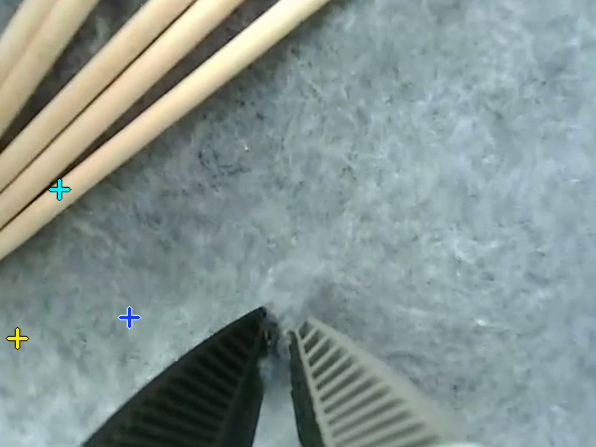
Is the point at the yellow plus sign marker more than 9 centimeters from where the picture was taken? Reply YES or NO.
YES
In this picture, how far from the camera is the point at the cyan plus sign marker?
The range from the camera to the point at the cyan plus sign marker is 11.8 centimeters.
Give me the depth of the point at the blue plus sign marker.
Along the camera's viewing axis, the point at the blue plus sign marker is 13.6 centimeters out.
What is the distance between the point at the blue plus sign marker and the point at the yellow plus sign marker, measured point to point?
Going straight from the point at the blue plus sign marker to the point at the yellow plus sign marker covers 3.6 centimeters.
